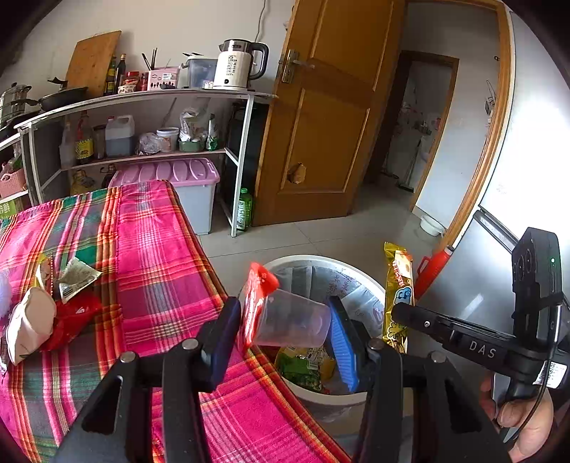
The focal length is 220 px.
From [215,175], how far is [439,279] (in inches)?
38.79

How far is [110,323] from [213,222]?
109.0cm

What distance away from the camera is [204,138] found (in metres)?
1.007

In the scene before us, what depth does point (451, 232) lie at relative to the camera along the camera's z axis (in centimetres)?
88.8

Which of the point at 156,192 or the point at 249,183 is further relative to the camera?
the point at 249,183

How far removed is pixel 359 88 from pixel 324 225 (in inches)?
36.19

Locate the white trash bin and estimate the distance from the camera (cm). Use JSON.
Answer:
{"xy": [360, 281], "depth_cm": 35.1}

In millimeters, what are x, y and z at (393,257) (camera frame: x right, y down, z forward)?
(115, 12, 204)

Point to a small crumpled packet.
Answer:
[77, 278]

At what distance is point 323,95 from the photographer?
91.8cm

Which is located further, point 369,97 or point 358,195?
point 358,195

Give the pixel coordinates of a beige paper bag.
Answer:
[29,328]

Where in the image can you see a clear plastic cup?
(292,319)

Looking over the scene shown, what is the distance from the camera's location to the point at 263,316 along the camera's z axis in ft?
0.311

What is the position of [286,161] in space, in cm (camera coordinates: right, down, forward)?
(2.9, -43.6, 109.2)

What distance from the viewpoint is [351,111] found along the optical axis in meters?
1.049

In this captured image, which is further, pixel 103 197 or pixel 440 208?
pixel 440 208

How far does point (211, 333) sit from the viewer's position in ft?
0.269

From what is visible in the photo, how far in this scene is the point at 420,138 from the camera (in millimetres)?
2715

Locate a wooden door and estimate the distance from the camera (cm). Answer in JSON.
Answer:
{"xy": [331, 107], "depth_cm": 98.6}

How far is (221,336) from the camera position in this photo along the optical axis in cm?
8.1

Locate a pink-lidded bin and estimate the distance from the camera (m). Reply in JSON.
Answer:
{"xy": [171, 171], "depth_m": 0.921}

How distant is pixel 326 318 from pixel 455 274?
2.003 feet
